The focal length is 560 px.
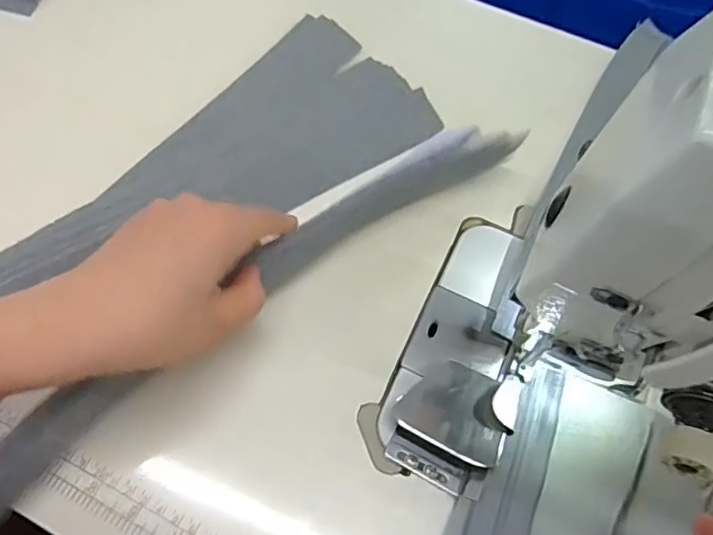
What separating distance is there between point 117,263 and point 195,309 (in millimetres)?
41

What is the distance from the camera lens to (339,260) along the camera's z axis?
0.373 metres

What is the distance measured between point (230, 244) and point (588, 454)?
22.8 centimetres

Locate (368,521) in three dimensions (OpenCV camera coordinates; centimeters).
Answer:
(0.6, 13.7, 29.8)

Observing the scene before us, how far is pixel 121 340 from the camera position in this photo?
23.3 centimetres

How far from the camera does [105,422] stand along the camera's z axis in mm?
295

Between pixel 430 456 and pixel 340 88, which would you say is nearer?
pixel 430 456

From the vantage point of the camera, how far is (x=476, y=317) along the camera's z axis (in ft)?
1.211

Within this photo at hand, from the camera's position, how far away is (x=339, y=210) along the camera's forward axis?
354 millimetres

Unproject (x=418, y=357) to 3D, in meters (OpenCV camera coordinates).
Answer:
(0.036, 0.056, 0.348)

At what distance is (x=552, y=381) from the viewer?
0.347m

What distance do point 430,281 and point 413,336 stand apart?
0.138 feet

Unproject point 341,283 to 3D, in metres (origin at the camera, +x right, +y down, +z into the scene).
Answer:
(-0.011, 0.011, 0.366)

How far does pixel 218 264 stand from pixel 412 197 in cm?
17.0

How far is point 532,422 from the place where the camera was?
33.1 cm

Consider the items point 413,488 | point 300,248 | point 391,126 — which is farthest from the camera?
point 391,126

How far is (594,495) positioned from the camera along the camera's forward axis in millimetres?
313

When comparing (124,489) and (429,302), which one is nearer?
(124,489)

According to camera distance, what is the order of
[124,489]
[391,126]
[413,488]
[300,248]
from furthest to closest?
[391,126] → [300,248] → [413,488] → [124,489]

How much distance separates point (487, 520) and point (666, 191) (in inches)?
7.95

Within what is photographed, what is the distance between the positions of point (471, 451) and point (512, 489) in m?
0.028

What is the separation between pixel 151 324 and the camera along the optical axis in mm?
240

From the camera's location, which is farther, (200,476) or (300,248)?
(300,248)
